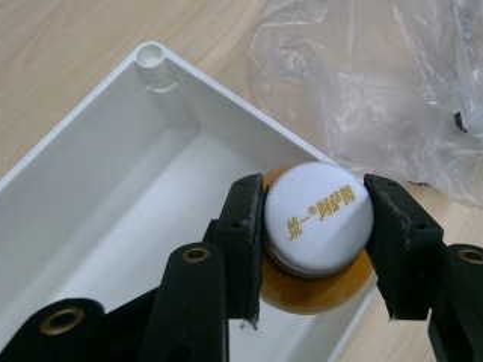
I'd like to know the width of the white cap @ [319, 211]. About 2.9 centimetres
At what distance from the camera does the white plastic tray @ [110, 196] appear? About 24.9 centimetres
